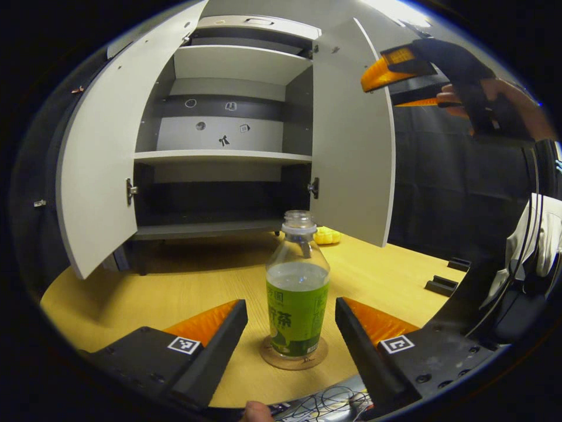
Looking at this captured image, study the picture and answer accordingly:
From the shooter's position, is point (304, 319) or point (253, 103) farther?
point (253, 103)

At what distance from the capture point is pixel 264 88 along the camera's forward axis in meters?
0.670

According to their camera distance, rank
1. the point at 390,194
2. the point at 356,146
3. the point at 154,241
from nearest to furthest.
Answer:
1. the point at 390,194
2. the point at 356,146
3. the point at 154,241

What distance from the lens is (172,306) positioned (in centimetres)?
28.7

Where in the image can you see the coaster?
[293,363]

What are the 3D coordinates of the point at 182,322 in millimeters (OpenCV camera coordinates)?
(-68, 85, 92)

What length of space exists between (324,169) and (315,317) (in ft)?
1.269

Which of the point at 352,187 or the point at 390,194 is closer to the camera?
the point at 390,194

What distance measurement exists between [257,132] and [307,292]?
723mm

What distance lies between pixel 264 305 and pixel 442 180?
1.282 meters

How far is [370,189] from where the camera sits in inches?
12.71

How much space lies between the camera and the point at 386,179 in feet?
0.943

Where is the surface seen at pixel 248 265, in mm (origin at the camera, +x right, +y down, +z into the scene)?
(-94, 177, 509)

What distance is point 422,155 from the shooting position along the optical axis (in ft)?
3.167

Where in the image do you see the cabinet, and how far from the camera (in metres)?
(226, 156), 0.401 metres

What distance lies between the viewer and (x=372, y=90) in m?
0.191

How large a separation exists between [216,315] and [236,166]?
62.9 cm

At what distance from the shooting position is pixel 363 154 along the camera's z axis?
0.330 metres

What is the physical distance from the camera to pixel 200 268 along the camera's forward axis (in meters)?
0.472
